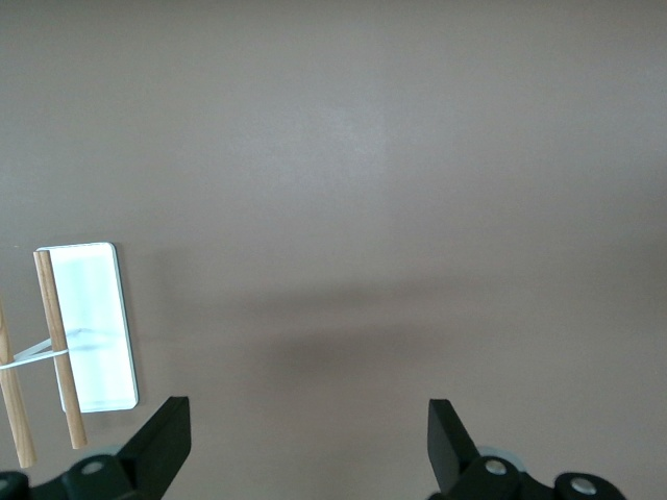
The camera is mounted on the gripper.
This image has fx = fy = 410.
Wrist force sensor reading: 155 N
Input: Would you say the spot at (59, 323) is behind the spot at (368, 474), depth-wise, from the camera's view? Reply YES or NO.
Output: NO
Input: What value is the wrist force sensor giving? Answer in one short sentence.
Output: The wrist force sensor reads 155 N.
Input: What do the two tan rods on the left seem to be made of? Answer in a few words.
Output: Light-coloured wood
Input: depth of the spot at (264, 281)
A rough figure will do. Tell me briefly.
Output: Looks like 557mm.
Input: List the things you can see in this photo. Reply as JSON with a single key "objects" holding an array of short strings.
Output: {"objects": ["two tan rods", "thin white strips around the rods", "pale rectangular panel with rounded corners", "two black gripper fingers", "plain greyish-beige surface"]}
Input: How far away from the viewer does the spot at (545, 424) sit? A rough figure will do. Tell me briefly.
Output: Looks like 584mm.
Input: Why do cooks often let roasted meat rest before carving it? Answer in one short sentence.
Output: Resting helps the meat hold on to more of its juices when it is cut.
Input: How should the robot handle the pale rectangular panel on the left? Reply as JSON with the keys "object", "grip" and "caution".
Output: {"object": "pale rectangular panel", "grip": "hold it gently by its opposite edges", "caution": "move slowly and avoid knocking the rods beside it"}
